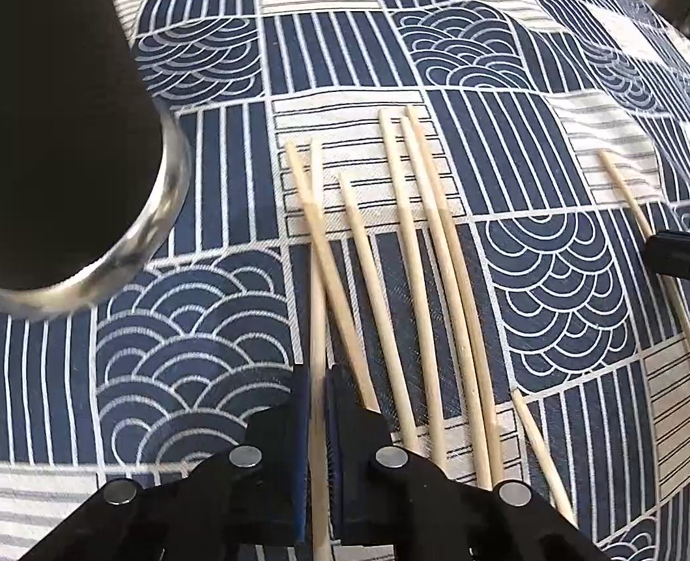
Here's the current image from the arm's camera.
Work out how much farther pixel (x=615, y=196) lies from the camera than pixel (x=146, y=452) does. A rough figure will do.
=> Approx. 6 centimeters
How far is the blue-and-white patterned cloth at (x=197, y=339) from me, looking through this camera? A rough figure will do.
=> Approx. 12 centimeters
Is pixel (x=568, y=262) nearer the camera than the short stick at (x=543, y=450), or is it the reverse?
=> The short stick at (x=543, y=450)
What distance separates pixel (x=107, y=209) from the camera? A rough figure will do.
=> Approx. 11 centimeters
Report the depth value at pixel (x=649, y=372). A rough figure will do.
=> Approx. 13 centimeters
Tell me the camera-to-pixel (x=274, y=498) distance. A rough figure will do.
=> Approx. 7 centimeters
